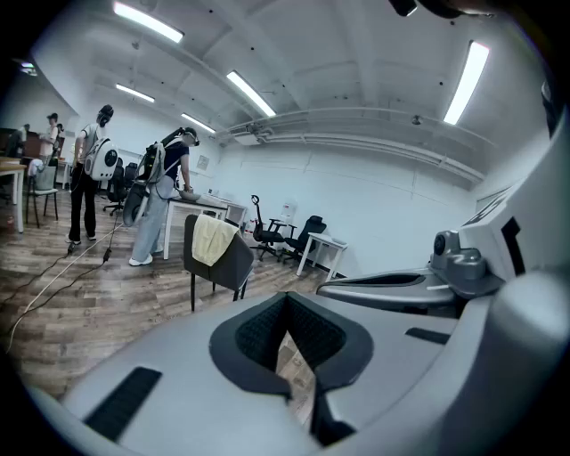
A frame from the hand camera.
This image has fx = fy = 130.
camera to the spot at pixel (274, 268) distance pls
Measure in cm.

212.0 centimetres

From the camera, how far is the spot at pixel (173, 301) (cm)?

81.4 centimetres

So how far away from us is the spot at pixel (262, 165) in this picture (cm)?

386.9 centimetres

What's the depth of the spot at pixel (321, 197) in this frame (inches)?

113.4 inches

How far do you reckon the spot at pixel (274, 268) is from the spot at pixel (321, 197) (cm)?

181.8 centimetres

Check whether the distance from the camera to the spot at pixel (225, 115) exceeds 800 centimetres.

no

